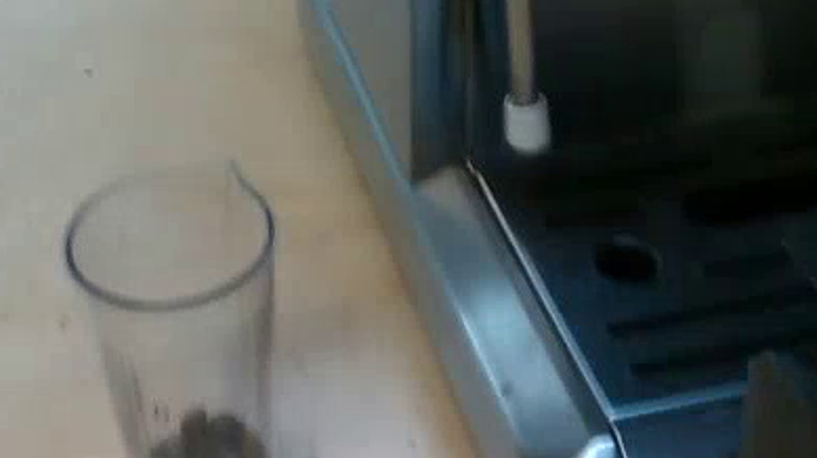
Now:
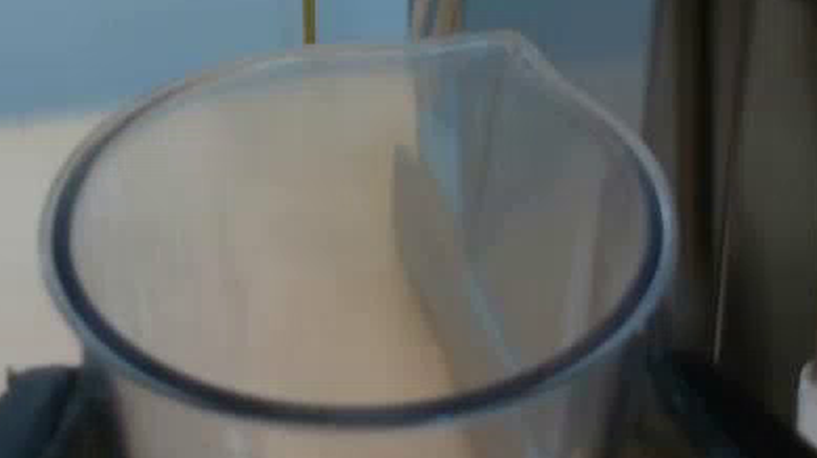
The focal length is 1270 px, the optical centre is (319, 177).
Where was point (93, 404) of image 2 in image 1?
on the gripper
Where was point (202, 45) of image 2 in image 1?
out of view
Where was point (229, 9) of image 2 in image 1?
out of view
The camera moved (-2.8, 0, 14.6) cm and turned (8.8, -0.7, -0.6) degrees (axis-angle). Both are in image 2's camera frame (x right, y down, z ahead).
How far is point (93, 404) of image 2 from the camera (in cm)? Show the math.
In image 1: it moves with the camera, so can't triangulate
Depth ≈ 11.1 cm
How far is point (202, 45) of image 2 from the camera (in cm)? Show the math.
In image 1: out of view, so can't triangulate
Depth ≈ 101.8 cm
